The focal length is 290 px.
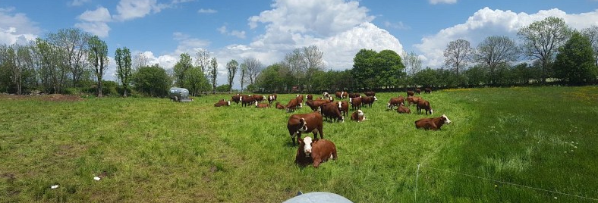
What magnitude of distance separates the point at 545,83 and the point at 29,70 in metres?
103

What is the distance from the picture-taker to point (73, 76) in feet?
183

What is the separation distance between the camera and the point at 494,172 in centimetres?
712

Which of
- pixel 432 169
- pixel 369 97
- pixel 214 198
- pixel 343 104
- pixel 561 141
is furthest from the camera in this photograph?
pixel 369 97

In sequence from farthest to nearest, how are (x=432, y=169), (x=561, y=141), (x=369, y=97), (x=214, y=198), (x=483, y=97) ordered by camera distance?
(x=483, y=97), (x=369, y=97), (x=561, y=141), (x=432, y=169), (x=214, y=198)

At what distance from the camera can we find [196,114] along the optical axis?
69.9 feet

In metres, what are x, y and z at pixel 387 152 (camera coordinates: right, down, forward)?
(3.02, 1.75, 10.01)

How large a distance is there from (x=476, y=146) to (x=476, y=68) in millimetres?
71040

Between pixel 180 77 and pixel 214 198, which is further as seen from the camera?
pixel 180 77

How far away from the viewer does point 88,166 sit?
8.37 metres

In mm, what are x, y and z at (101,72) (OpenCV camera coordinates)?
(-36666, -5413, 54135)

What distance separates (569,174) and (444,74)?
73.8 meters

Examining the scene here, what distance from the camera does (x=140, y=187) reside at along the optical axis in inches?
286

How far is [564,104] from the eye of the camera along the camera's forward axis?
72.1 feet

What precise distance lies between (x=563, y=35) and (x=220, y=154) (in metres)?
76.5

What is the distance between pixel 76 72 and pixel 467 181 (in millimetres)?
68571

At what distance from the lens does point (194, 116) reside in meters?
20.3

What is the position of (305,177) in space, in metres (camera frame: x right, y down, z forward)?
(0.18, 2.11, 8.08)

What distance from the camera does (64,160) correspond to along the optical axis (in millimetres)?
8992

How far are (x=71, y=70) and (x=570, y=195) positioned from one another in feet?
228

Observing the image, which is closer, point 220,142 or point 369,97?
point 220,142

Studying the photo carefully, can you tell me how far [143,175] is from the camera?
795cm

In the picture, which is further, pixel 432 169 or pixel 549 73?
pixel 549 73
